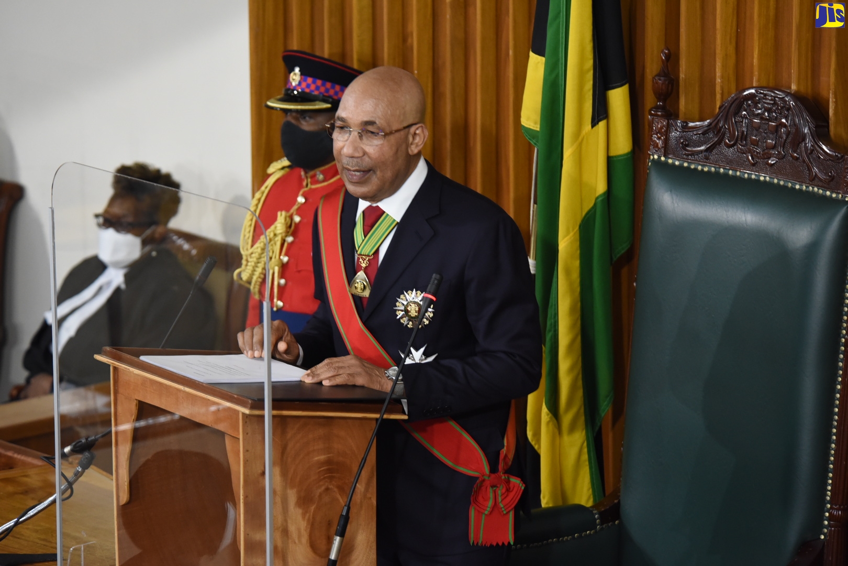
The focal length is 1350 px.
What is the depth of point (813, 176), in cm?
234.3
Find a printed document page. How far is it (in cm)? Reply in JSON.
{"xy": [224, 367], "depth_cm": 197.2}
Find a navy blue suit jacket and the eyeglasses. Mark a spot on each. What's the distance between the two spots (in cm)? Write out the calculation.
Navy blue suit jacket: at (458, 340), depth ≈ 240.4 cm
Eyeglasses: at (363, 133), depth ≈ 242.4 cm
Gap across the image ≈ 40.9 cm
Depth gap = 242.4 - 240.4 = 2.0 cm
Straight-line distance = √(gap across the image² + depth gap²) = √(40.9² + 2.0²) = 40.9 cm
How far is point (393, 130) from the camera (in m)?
2.432
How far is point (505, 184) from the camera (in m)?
3.241
